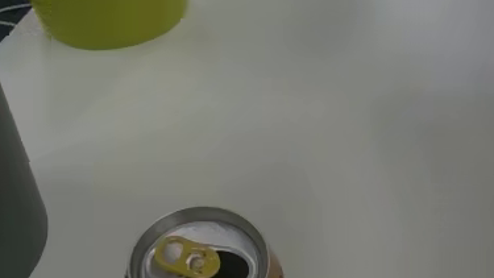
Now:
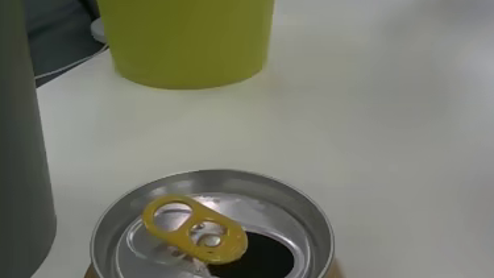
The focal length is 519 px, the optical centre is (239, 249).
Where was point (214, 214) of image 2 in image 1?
[196, 245]
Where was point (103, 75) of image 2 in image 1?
[39, 43]
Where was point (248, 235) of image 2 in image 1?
[219, 254]
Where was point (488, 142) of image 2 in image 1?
[392, 68]
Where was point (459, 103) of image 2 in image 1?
[366, 27]
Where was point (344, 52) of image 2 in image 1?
out of view
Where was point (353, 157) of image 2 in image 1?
[280, 101]
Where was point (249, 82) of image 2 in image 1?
[177, 30]
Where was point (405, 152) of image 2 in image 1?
[323, 88]
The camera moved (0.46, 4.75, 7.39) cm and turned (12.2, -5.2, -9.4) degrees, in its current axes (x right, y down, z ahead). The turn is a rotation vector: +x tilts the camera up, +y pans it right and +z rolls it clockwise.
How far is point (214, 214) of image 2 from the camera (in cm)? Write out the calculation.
In image 1: (196, 245)
Lens distortion: small
Corrected for the turn = (196, 245) rotated by (-12.2, 5.2, 9.4) degrees = (235, 353)
Disparity in y = 353 - 214 = 139 px
Pixels from centre = 353 - 249 = 104 px
Depth = (focal length * move down - pixels from centre * move ahead) / disparity = (519 * 4.75 - 104 * 7.39) / 139 = (2465.25 - 768.56) / 139 = 1696.69 / 139 = 12.2 cm
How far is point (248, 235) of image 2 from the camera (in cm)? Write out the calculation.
In image 1: (219, 254)
Lens distortion: small
Corrected for the turn = (219, 254) rotated by (-12.2, 5.2, 9.4) degrees = (256, 367)
Disparity in y = 367 - 235 = 132 px
Pixels from centre = 367 - 249 = 118 px
Depth = (focal length * move down - pixels from centre * move ahead) / disparity = (519 * 4.75 - 118 * 7.39) / 132 = (2465.25 - 872.02) / 132 = 1593.23 / 132 = 12.1 cm
